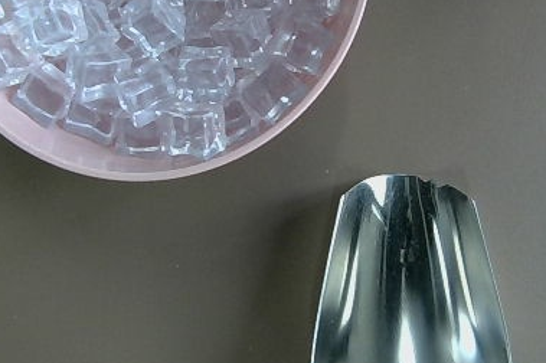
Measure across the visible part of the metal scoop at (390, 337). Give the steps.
Real size ≈ 9.5 cm
Edges: (314, 337), (506, 337)
Apparent size = 506 − 314 = 192 px
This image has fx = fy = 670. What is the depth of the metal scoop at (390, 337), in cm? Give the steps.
Depth = focal length × real size / apparent size = 670 × 9.5 / 192 = 33.2 cm
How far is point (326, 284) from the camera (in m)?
0.341
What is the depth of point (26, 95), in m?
0.307
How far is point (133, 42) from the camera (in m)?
0.322
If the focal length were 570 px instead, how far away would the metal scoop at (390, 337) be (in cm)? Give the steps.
Depth = focal length × real size / apparent size = 570 × 9.5 / 192 = 28.2 cm
